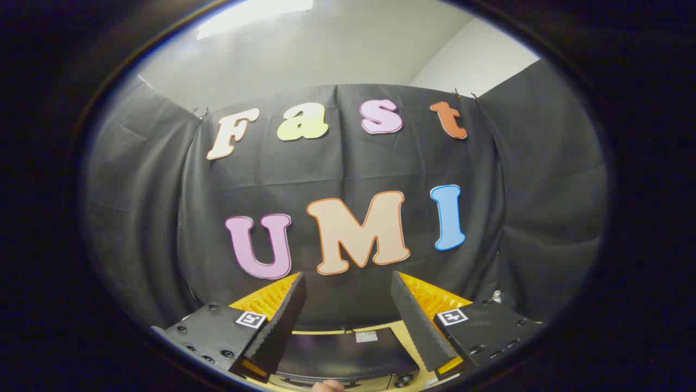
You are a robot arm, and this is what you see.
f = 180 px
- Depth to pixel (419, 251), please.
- 0.628m from the camera.
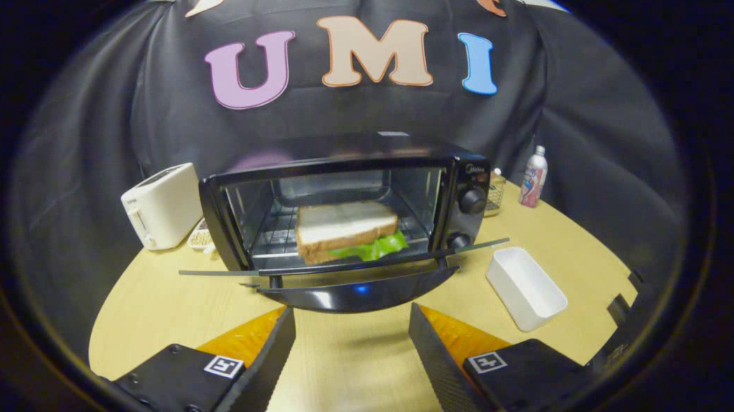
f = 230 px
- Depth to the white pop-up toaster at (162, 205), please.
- 0.315m from the camera.
